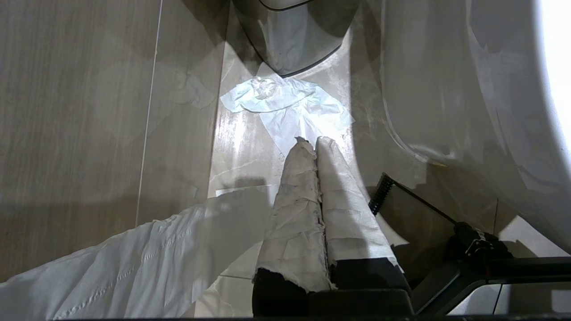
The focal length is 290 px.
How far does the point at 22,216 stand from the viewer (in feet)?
0.66

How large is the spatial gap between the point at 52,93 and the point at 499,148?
14.48 inches

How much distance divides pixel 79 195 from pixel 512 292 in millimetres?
496

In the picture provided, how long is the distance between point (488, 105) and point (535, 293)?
0.880ft

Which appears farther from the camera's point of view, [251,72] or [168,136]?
[251,72]

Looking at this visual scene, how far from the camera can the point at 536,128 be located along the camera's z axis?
0.673 ft

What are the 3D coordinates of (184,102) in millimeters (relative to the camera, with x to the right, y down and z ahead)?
(-152, -93, 439)

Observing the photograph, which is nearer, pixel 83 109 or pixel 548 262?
pixel 83 109

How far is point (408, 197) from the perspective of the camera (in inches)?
24.52

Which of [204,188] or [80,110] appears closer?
[80,110]

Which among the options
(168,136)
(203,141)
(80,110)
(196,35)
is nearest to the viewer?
(80,110)

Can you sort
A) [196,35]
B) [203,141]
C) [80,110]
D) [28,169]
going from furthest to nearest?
[203,141] > [196,35] > [80,110] > [28,169]

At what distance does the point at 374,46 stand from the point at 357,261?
642 mm

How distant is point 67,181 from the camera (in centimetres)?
23.6

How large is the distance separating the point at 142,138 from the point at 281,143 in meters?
0.32

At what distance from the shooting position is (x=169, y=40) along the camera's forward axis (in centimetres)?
36.7

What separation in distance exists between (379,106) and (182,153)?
414 millimetres

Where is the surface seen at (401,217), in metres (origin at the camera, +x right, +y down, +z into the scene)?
(0.249, 0.114, 0.621)

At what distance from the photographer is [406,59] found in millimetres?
526

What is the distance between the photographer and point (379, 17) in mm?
628

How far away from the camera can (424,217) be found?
0.62 meters

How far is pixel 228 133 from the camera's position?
2.018 ft

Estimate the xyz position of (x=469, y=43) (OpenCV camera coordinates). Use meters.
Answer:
(0.188, -0.123, 0.294)
